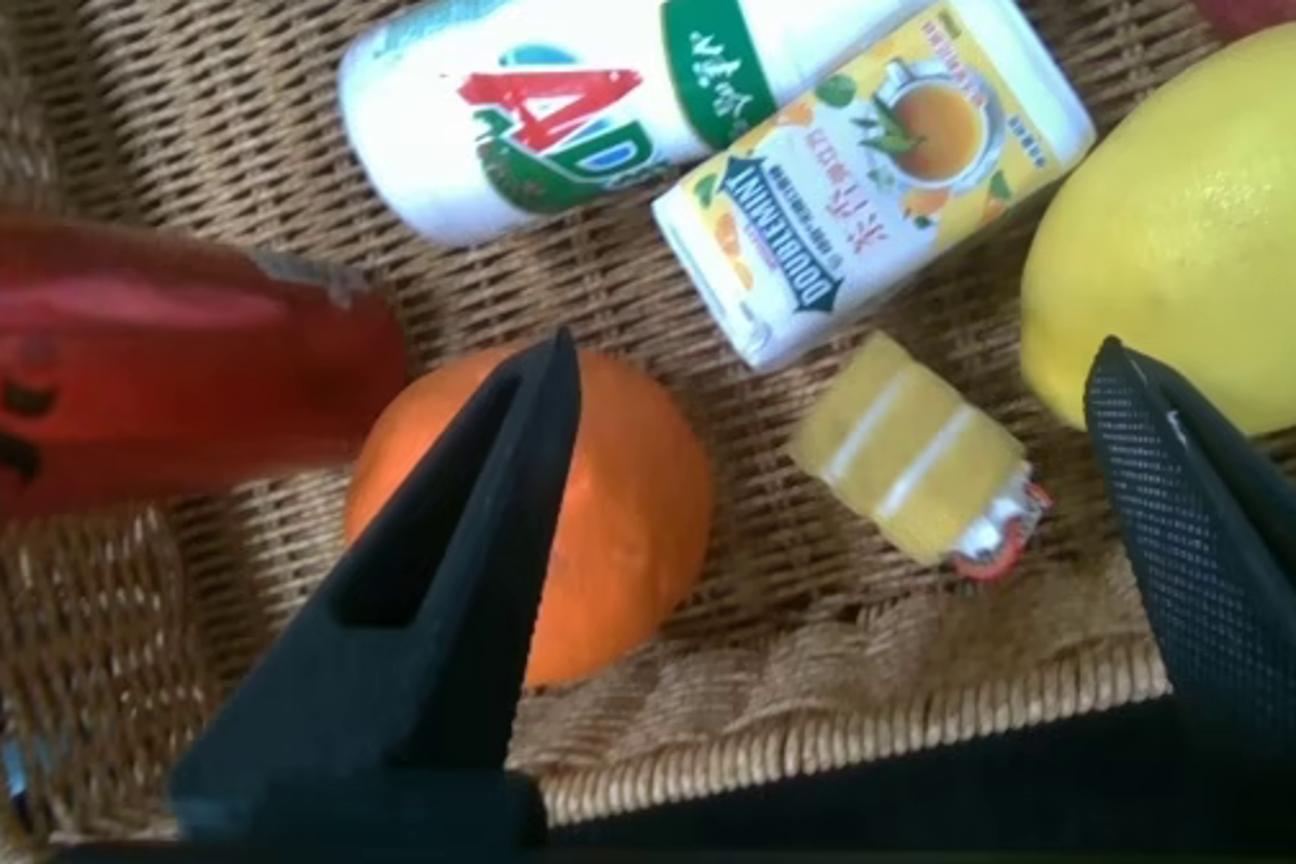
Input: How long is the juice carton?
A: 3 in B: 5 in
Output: A
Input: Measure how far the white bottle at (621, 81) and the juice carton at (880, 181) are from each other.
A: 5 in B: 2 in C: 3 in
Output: B
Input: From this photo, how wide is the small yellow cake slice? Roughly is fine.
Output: 1 in
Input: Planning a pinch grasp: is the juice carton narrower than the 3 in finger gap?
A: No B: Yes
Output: B
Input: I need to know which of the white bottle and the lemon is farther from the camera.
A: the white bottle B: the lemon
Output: A
